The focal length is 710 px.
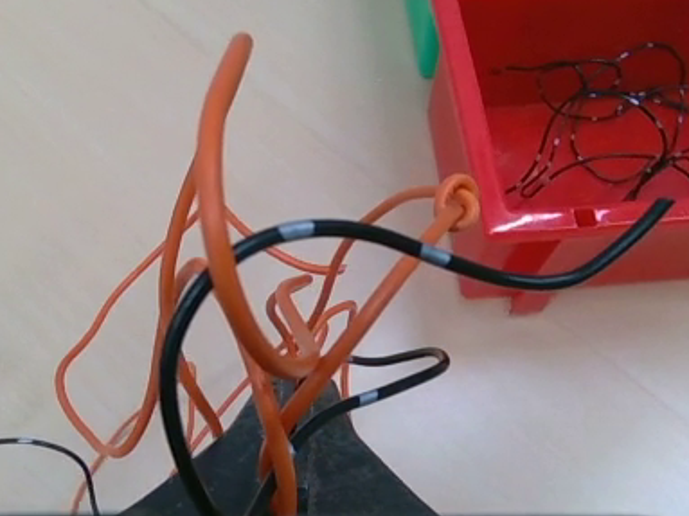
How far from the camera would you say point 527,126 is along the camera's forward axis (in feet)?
1.135

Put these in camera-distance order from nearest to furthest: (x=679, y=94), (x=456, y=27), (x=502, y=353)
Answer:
(x=456, y=27), (x=502, y=353), (x=679, y=94)

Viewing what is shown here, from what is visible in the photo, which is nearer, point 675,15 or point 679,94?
point 675,15

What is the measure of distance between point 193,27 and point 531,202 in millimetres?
193

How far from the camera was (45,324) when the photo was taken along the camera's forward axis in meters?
0.297

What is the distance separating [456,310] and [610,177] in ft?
0.332

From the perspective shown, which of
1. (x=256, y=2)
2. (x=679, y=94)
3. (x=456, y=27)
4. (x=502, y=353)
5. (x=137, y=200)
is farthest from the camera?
(x=256, y=2)

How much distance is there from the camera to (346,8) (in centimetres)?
37.9

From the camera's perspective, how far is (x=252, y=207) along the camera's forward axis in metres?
0.325

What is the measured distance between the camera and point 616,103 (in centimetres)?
35.3

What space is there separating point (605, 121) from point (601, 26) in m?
0.054

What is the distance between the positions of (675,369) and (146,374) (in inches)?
8.84

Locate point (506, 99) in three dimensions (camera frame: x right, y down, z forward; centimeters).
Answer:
(7.8, -7.6, 34.6)

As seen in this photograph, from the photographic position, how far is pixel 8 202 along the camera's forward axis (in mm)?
321

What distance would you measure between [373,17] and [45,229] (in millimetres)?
197

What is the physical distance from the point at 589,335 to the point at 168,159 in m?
0.208

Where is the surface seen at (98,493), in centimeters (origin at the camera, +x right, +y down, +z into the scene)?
(-9.7, 9.3, 26.8)

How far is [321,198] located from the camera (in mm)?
329

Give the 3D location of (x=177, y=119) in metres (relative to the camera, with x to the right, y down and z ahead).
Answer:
(-0.081, -0.067, 0.345)

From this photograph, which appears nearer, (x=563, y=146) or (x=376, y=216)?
(x=376, y=216)

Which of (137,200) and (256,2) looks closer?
(137,200)

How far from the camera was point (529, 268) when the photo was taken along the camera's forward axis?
270 mm

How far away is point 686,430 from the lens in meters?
0.289
